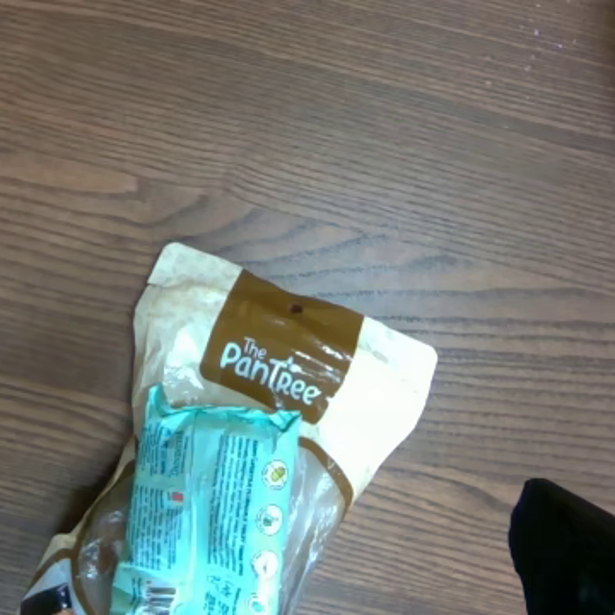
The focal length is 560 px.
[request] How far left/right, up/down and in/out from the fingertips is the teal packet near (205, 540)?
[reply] To get to the teal packet near (205, 540): 1.3 cm left, 12.6 cm down and 10.3 cm forward.
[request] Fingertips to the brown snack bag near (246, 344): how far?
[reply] About 17.7 cm straight-line.
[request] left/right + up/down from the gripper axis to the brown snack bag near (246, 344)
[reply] In the end effector's frame, pointing the fingers straight at the brown snack bag near (246, 344) calls for a shift of 0.5 cm right and 6.2 cm down.
